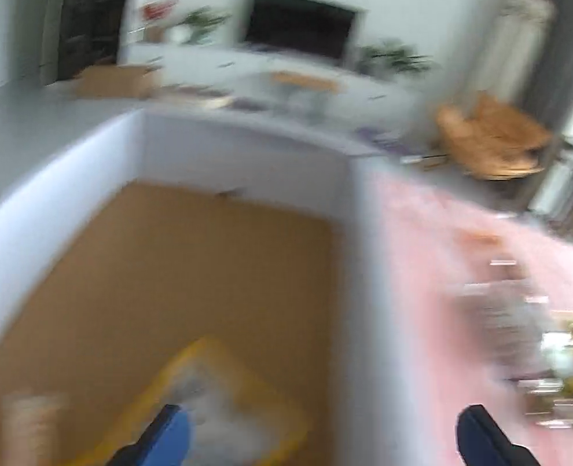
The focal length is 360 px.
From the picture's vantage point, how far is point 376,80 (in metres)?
2.79

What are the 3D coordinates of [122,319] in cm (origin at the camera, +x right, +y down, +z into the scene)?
(-12.3, 5.8, 23.9)

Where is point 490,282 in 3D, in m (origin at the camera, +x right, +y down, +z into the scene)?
(0.290, 0.060, 0.447)

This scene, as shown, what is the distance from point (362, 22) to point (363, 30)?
0.253 feet

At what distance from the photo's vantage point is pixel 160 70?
8.671ft

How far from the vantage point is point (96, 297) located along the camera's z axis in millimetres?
250

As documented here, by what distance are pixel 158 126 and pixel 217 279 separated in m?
0.19

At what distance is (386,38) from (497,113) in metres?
1.11

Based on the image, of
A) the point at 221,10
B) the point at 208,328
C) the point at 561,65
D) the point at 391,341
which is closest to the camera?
the point at 391,341

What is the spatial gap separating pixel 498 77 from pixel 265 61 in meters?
1.84

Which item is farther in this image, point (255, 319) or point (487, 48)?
point (487, 48)

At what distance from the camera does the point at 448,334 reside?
341 millimetres

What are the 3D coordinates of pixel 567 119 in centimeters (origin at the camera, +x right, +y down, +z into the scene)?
(191.4, -94.4, 187.0)

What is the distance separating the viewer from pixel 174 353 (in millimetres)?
225

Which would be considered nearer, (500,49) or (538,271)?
(538,271)

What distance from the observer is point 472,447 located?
0.08 metres

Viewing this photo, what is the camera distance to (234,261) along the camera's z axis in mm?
308

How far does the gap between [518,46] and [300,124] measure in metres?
1.87

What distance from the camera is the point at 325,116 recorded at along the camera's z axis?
2837 millimetres

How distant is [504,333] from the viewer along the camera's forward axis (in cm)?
32.4

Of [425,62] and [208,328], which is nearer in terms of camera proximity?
[208,328]

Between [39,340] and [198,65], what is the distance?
2908 mm

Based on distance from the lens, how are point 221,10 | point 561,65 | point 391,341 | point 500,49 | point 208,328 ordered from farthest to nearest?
point 221,10 > point 500,49 > point 561,65 > point 208,328 > point 391,341
